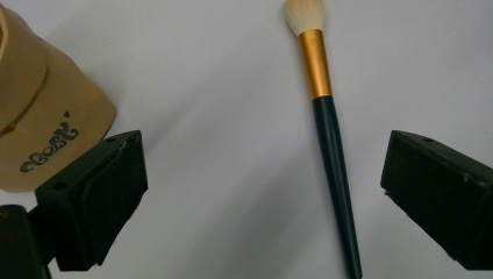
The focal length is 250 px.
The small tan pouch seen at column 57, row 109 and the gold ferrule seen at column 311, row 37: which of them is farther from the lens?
My answer is the gold ferrule.
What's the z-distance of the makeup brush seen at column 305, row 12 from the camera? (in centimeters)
The depth is 16.1 cm.
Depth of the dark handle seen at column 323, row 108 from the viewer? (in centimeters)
About 14.8 cm from the camera.
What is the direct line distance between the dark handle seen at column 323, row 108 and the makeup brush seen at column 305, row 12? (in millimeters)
Approximately 65 mm.
